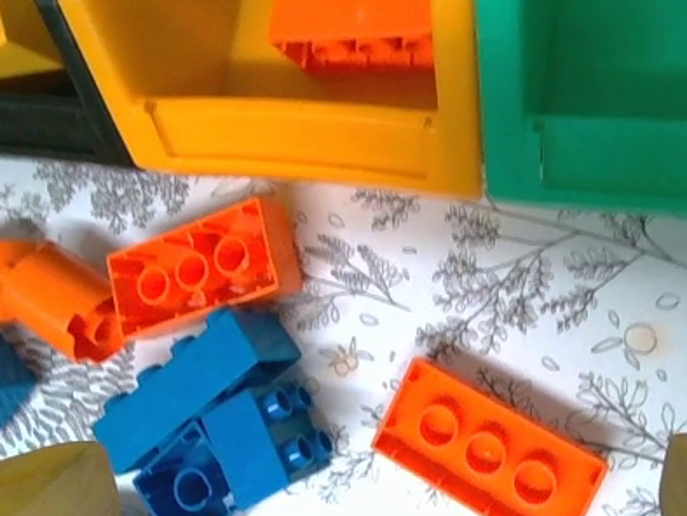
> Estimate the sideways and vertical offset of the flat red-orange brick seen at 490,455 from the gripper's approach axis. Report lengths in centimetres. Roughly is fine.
3 cm to the right; 8 cm down
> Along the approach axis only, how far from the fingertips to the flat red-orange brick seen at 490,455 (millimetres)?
84 mm
